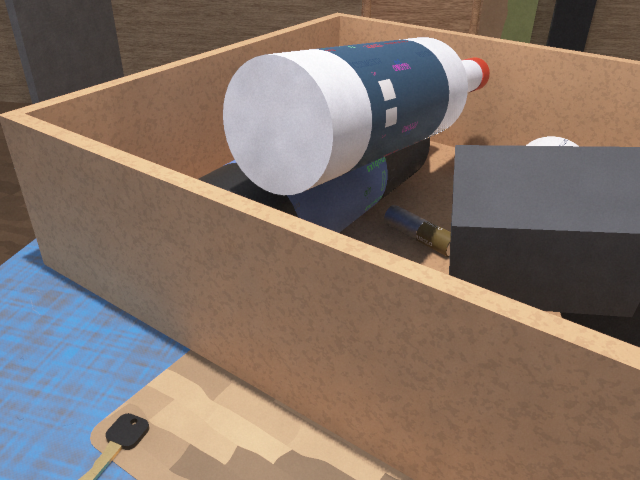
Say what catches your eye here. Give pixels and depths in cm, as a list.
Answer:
- block (549, 225): 25.3 cm
- battery (418, 229): 45.8 cm

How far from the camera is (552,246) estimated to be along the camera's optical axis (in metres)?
0.259

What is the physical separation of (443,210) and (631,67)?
0.661 feet

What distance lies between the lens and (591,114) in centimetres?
53.1

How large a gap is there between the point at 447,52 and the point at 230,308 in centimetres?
24.8

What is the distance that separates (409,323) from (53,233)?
11.15 inches

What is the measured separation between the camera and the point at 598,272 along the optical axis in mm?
267

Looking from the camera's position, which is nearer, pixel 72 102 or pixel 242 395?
pixel 242 395

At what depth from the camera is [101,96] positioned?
422 mm

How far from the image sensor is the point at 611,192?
26.0 centimetres

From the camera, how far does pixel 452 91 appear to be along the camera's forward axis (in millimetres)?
410

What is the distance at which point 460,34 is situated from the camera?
1.878 feet

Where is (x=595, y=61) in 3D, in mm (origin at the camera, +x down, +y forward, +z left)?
(-159, 510, -245)

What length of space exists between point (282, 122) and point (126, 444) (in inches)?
7.44

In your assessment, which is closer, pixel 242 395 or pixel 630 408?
pixel 630 408

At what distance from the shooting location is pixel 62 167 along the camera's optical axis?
0.357 metres

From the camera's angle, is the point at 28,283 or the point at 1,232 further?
the point at 1,232

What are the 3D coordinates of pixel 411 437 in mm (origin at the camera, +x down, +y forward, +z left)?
(95, 276, -44)
